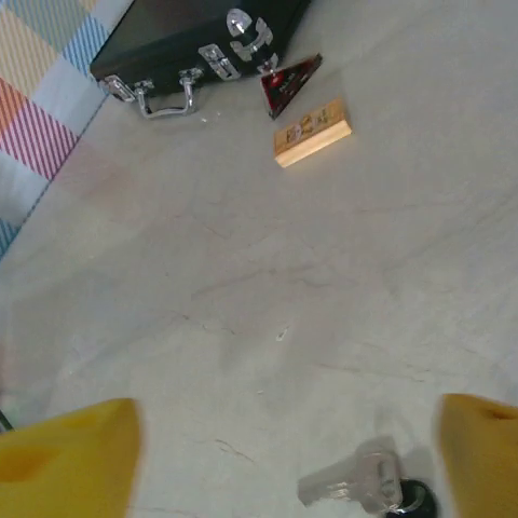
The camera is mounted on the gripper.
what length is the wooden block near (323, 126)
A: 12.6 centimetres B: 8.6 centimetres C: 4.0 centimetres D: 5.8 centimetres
D

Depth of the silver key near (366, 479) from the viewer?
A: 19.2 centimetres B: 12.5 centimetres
A

